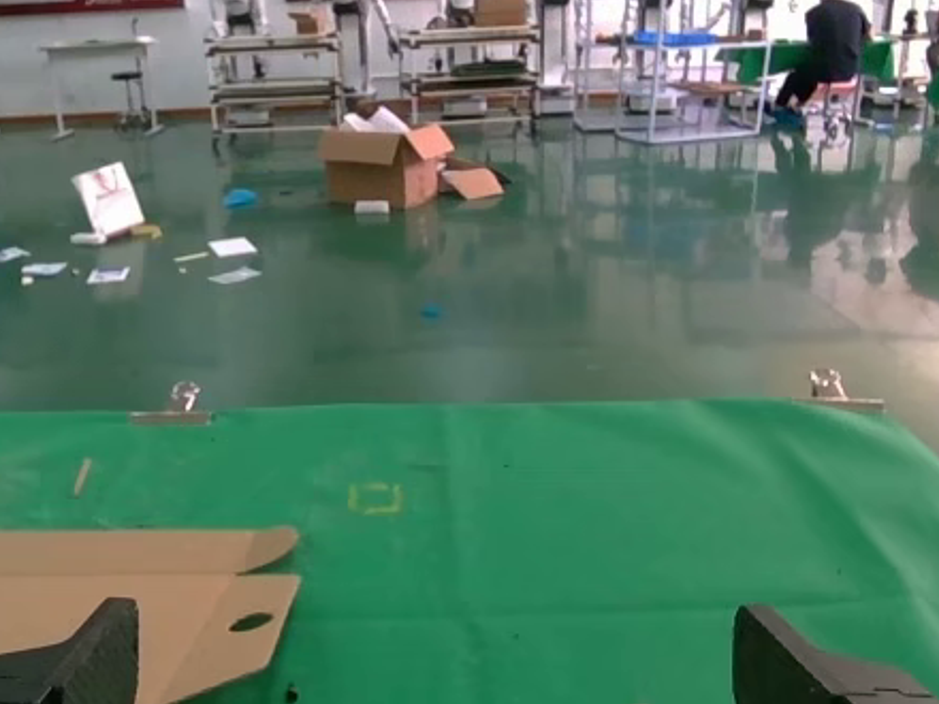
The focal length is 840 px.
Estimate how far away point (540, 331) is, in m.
3.106
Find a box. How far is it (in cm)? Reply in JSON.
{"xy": [370, 165], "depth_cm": 433.7}
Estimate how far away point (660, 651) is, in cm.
46.9
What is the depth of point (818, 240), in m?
4.061
